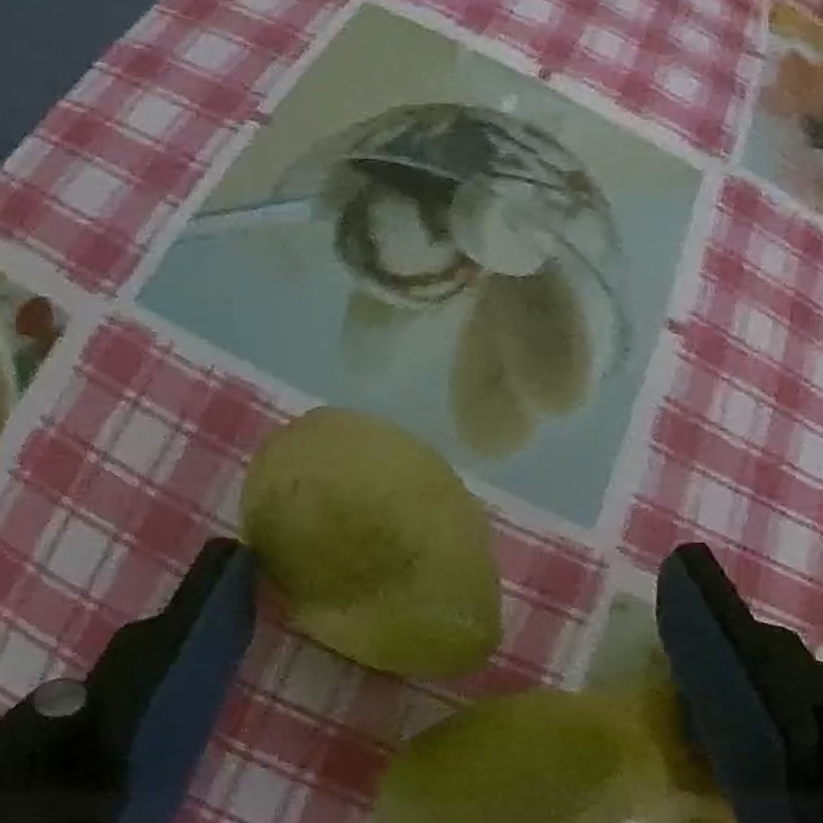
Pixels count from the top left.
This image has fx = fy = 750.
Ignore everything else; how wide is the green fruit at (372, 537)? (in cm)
3.6 cm
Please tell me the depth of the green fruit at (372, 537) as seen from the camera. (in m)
0.117 m
